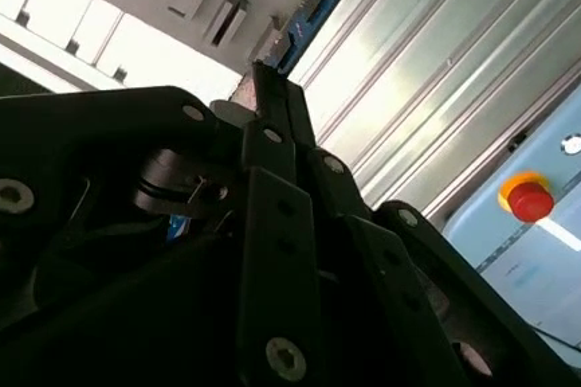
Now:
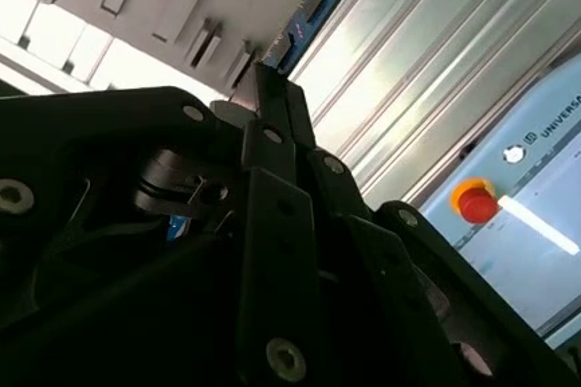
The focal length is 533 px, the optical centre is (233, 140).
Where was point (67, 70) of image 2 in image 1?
[71, 50]
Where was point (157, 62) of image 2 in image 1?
[173, 41]
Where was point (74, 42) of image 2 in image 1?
[79, 18]
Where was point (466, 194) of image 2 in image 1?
[517, 189]
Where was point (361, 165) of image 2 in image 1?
[397, 158]
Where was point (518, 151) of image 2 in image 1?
[578, 141]
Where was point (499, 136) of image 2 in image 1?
[558, 124]
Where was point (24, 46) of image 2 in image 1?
[23, 23]
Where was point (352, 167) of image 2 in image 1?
[387, 159]
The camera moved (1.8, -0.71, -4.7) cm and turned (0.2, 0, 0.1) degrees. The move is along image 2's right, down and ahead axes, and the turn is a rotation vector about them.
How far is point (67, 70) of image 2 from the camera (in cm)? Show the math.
Match in image 1: (71, 50)
Lens distortion: small
With the camera's turn undone = (71, 50) rotated by (-0.2, 0, -0.1) degrees = (71, 52)
Disparity in y = 52 - 70 = -18 px
Pixels from centre = 52 - 140 = -88 px
Depth = (focal length × move down - pixels from centre × move ahead) / disparity = (533 × (-0.71) - (-88) × (-4.7)) / (-18) = (-378.43 - 413.6) / (-18) = -792.03 / (-18) = 44.0 cm
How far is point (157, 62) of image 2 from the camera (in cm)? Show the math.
Match in image 1: (173, 41)
Lens distortion: small
With the camera's turn undone = (173, 41) rotated by (-0.2, 0, -0.1) degrees = (173, 43)
Disparity in y = 43 - 62 = -19 px
Pixels from centre = 43 - 140 = -97 px
Depth = (focal length × move down - pixels from centre × move ahead) / disparity = (533 × (-0.71) - (-97) × (-4.7)) / (-19) = (-378.43 - 455.9) / (-19) = -834.33 / (-19) = 43.9 cm
